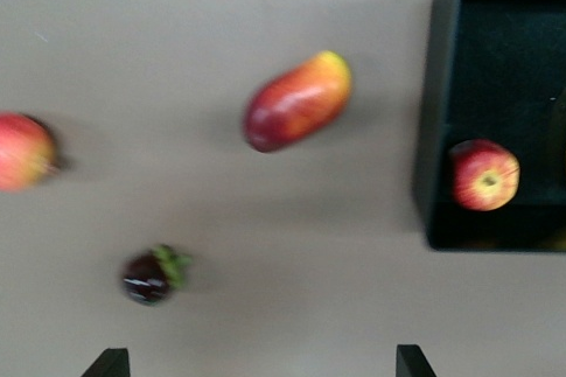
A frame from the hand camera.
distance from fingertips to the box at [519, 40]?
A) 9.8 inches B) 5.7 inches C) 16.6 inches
C
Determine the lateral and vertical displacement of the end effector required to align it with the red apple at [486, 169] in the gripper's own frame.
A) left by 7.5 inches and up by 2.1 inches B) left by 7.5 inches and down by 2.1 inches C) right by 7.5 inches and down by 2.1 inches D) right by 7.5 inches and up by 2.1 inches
D
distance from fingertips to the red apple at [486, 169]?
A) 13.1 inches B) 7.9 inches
A
